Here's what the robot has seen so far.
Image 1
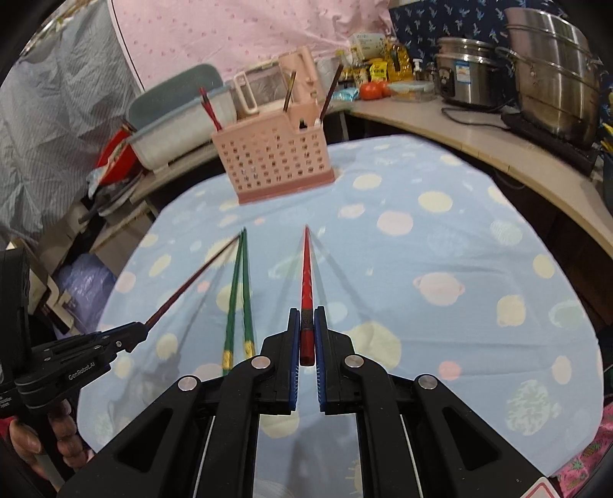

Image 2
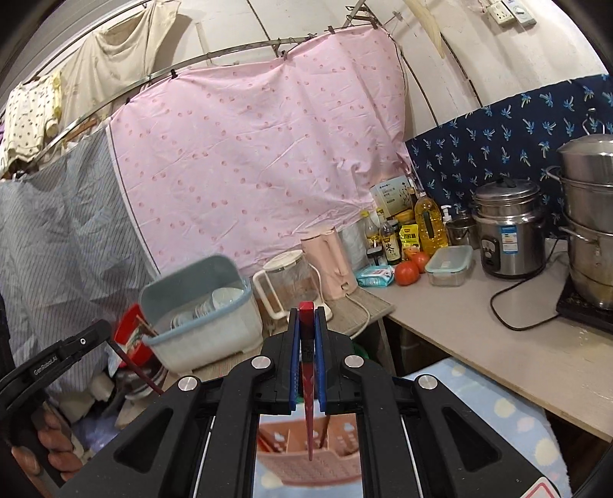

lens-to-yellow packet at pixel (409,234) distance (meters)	0.901
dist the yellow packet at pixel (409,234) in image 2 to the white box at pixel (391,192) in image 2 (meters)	0.277
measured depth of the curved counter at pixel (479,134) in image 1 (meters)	0.377
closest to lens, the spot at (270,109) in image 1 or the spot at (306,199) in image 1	spot at (306,199) in image 1
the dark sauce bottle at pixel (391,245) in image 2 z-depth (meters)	0.960
